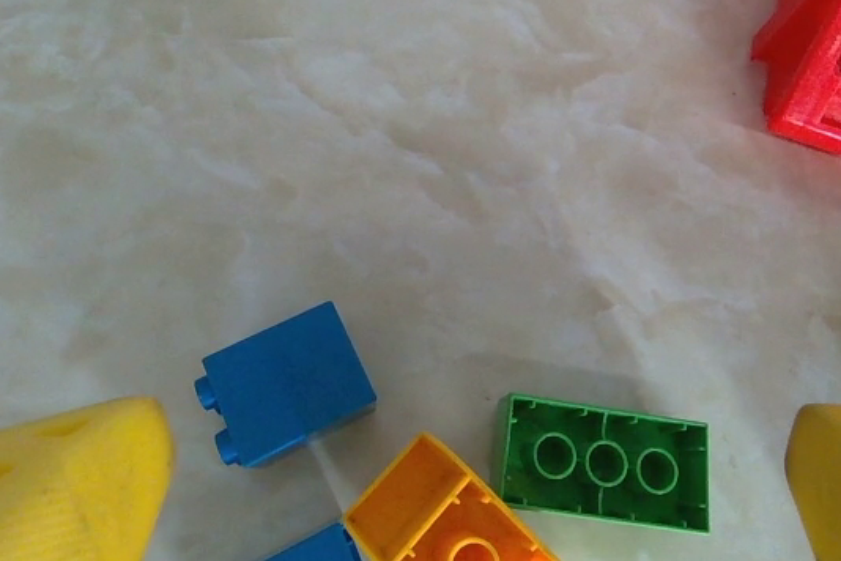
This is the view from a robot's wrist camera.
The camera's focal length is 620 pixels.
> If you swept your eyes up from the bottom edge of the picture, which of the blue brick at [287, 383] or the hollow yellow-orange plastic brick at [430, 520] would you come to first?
the hollow yellow-orange plastic brick
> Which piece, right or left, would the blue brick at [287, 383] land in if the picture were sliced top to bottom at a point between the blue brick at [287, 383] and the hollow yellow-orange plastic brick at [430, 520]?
left
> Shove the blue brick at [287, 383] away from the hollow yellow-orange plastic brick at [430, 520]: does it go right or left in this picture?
left
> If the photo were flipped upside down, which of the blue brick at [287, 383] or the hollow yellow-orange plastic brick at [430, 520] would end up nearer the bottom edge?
the blue brick
